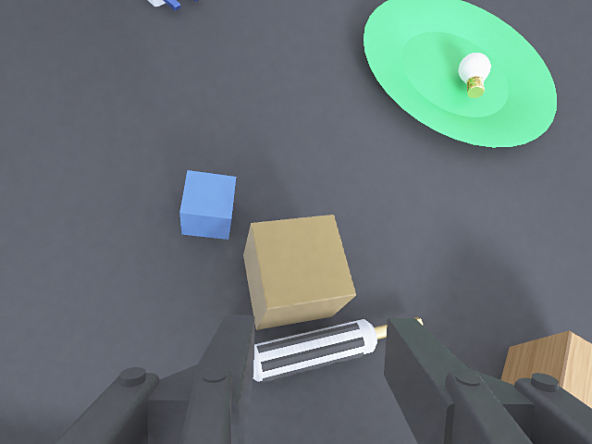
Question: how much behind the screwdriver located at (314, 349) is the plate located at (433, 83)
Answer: 143 millimeters

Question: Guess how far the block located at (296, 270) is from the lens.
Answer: 214 millimeters

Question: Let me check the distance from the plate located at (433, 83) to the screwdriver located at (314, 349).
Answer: 267 millimeters

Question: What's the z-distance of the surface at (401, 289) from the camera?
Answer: 275 millimeters

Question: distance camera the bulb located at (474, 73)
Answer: 356 millimeters

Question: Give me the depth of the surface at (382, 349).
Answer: 254 millimeters

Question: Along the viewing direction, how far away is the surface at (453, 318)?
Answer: 274 millimeters

